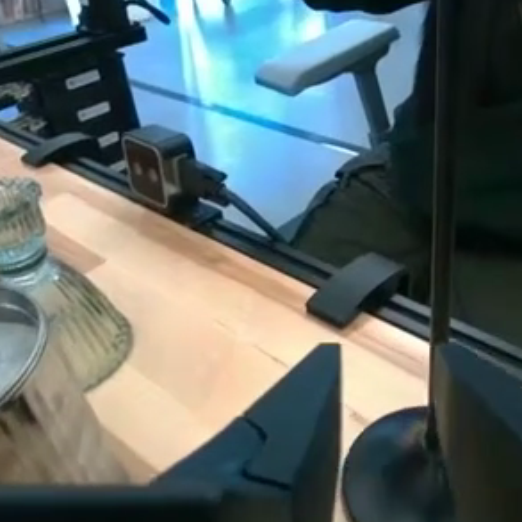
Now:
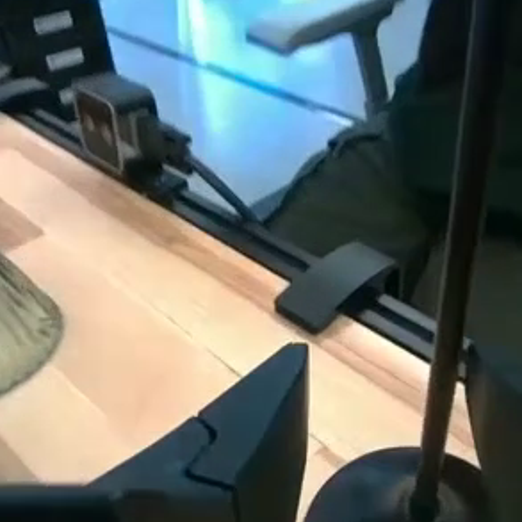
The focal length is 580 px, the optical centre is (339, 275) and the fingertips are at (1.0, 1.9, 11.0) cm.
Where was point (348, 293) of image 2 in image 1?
[365, 294]
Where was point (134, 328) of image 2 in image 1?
[191, 332]
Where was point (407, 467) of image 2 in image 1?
[422, 421]
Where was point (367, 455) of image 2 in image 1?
[388, 414]
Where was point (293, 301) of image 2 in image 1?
[320, 303]
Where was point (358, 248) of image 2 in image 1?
[373, 258]
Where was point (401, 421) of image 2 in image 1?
[415, 389]
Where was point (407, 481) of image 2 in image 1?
[419, 427]
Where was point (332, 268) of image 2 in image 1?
[351, 275]
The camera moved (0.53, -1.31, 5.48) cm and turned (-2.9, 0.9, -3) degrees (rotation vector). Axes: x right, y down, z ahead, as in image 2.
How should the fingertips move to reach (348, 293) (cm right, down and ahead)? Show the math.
In image 1: (365, 294)
Lens distortion: small
Corrected for the turn = (365, 294) rotated by (2.9, -0.9, 3) degrees = (356, 266)
Shift in y = 266 - 293 = -27 px
Pixels from centre = 266 - 275 = -9 px
Depth = (focal length * move down - pixels from centre * move ahead) / shift = (580 * (-1.31) - (-9) * 5.48) / (-27) = (-759.8 - (-49.32)) / (-27) = -710.48 / (-27) = 26.3 cm
Right of the camera = (x - centre x) * depth / focal length = (348 - 339) * 26.3 / 580 = 0.4 cm
Down from the camera = (y - centre y) * depth / focal length = (293 - 275) * 26.3 / 580 = 0.8 cm
Offset = (right, down, depth) - fingertips = (0.4, 0.8, 26.3) - (1.0, 1.9, 11.0) = (-0.6, -1.1, 15.3) cm
Between the fingers? no
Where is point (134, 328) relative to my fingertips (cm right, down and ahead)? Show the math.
In image 1: (191, 332)
Lens distortion: small
Corrected for the turn = (191, 332) rotated by (2.9, -0.9, 3) degrees = (180, 295)
Shift in x = 180 - 134 = 46 px
Pixels from centre = 180 - 339 = -159 px
Depth = (focal length * move right - pixels from centre * move ahead) / shift = (580 * 0.53 - (-159) * 5.48) / 46 = (307.4 - (-871.32)) / 46 = 1178.72 / 46 = 25.6 cm
Right of the camera = (x - centre x) * depth / focal length = (134 - 339) * 25.6 / 580 = -9.0 cm
Down from the camera = (y - centre y) * depth / focal length = (328 - 275) * 25.6 / 580 = 2.3 cm
Offset = (right, down, depth) - fingertips = (-9.0, 2.3, 25.6) - (1.0, 1.9, 11.0) = (-10.0, 0.4, 14.6) cm
Between the fingers? no
